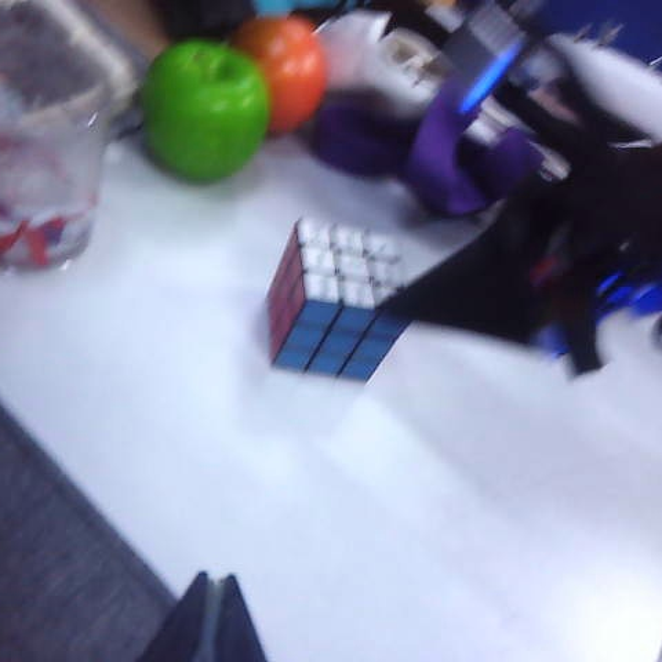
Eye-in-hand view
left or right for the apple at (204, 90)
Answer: left
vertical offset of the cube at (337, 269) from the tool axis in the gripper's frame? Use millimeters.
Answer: 40 down
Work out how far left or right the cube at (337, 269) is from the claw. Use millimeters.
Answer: 36 right
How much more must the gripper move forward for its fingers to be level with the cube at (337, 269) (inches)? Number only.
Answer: 8.4
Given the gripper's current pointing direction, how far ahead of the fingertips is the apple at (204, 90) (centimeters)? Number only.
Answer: 31.2
